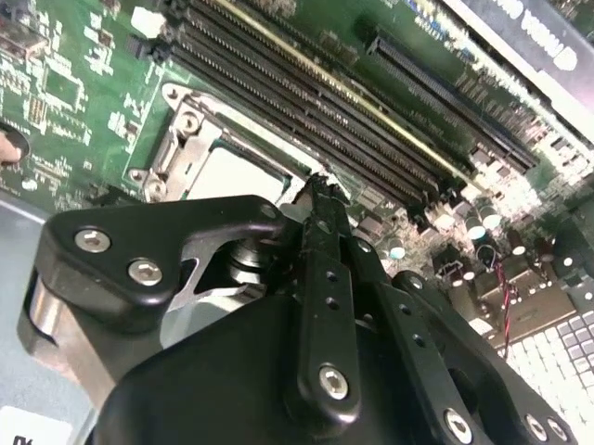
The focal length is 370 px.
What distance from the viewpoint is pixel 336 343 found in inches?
2.79

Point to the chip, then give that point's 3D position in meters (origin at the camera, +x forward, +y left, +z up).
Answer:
[232, 171], at (0.179, 0.030, 0.024)

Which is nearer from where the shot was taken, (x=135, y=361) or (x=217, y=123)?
(x=135, y=361)

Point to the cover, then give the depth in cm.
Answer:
[181,148], 17.6 cm

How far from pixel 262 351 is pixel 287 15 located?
0.124 meters

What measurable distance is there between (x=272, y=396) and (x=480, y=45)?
0.080 meters

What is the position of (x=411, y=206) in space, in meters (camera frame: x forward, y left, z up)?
(0.184, -0.058, 0.007)

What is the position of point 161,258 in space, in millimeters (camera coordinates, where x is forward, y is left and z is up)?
(75, 27, -8)

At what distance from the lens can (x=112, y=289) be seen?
64mm

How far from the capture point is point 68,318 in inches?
2.69

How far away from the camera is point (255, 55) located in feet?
0.482

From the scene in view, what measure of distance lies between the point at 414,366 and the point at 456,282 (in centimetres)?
14.9

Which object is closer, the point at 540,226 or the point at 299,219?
the point at 299,219

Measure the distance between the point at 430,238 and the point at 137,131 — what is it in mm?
162

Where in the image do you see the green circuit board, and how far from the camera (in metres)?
[74,83], 0.167 metres

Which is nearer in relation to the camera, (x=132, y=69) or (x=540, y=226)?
(x=132, y=69)

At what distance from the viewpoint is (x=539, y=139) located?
0.158m

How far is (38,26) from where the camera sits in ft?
0.499

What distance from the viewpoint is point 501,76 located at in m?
0.078

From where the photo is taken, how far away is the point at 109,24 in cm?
14.8
